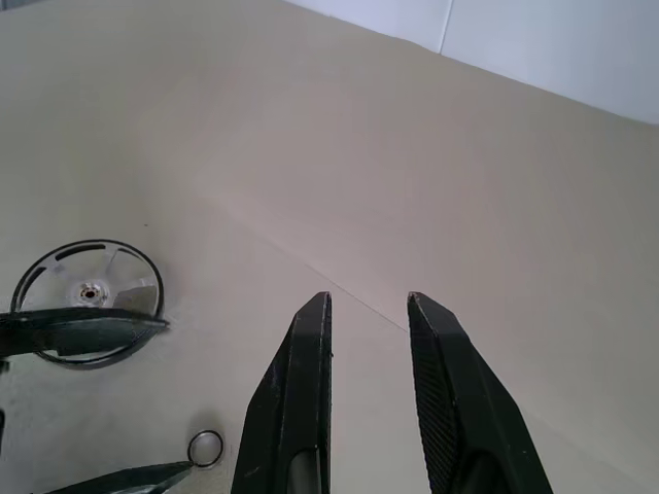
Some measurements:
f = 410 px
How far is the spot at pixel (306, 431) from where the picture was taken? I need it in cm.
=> 6.2 cm from the camera.
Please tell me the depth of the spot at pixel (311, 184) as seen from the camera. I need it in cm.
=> The spot at pixel (311, 184) sits about 37.3 cm away.
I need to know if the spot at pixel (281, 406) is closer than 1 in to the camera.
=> No.
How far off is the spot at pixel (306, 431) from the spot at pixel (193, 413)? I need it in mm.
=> Roughly 195 mm.
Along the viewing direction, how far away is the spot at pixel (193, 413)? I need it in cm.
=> It's 23.1 cm away.
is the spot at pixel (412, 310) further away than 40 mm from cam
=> Yes.
